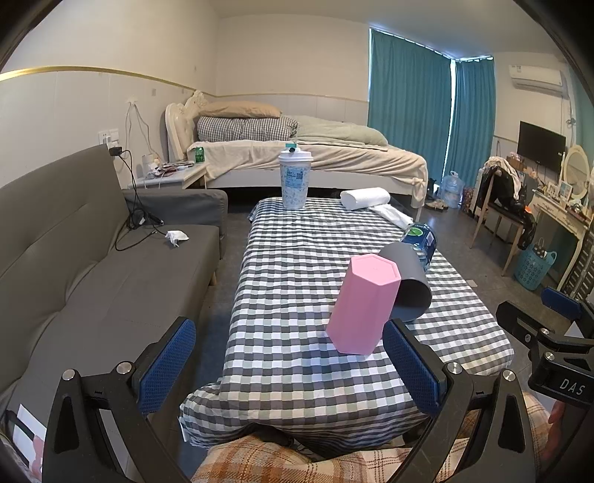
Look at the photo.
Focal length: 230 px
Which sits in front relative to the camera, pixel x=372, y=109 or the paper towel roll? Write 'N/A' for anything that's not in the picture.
paper towel roll
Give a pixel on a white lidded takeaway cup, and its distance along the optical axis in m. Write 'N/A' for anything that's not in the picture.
x=295, y=180, 0.5 meters
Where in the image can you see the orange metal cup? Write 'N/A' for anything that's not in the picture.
N/A
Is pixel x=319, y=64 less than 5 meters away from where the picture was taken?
Yes.
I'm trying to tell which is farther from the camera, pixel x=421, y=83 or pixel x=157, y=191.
pixel x=421, y=83
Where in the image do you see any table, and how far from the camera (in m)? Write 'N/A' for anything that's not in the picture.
x=297, y=372, 0.2 meters
